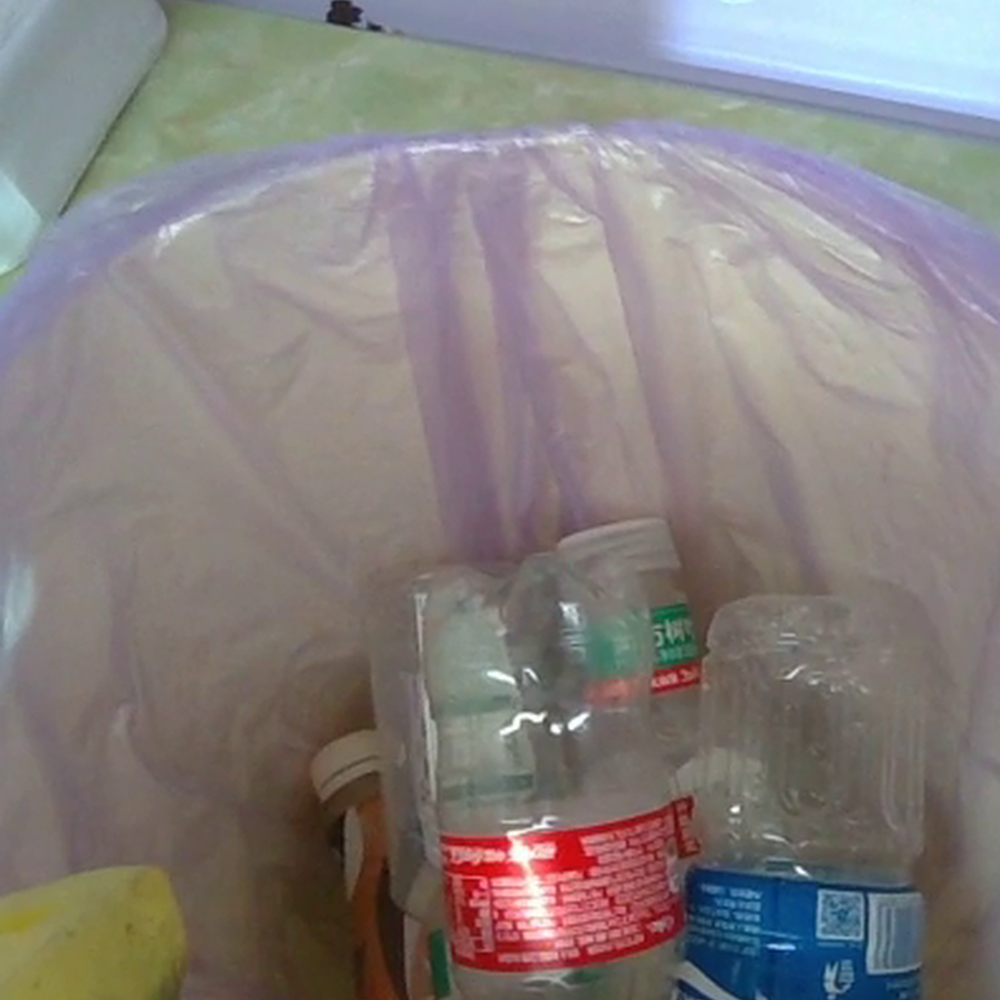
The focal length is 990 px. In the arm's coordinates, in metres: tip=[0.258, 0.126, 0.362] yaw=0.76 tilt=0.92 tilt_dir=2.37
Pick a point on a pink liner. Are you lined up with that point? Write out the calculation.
Pink liner: pixel (185, 541)
Where the gripper would land, going straight down: (679, 984)
Offset right in the image ≈ -0.127 m
Offset up in the image ≈ 0.109 m
Image right, in the arm's axes = (cos(yaw), sin(yaw)) = (cos(0.76), sin(0.76)) = (0.725, 0.689)
Image up, in the arm's axes = (-sin(yaw), cos(yaw)) = (-0.689, 0.725)
Move = offset right * image right + offset up * image up = -0.127 * (0.725, 0.689) + 0.109 * (-0.689, 0.725) = (-0.167, -0.008) m
Target = tip + move = (0.258, 0.126) + (-0.167, -0.008) = (0.091, 0.118) m
Length of the move = sqrt((-0.167)^2 + (-0.008)^2) = 0.167 m
Lined up (within 0.02 m)? 0.167 >= 0.02, so no
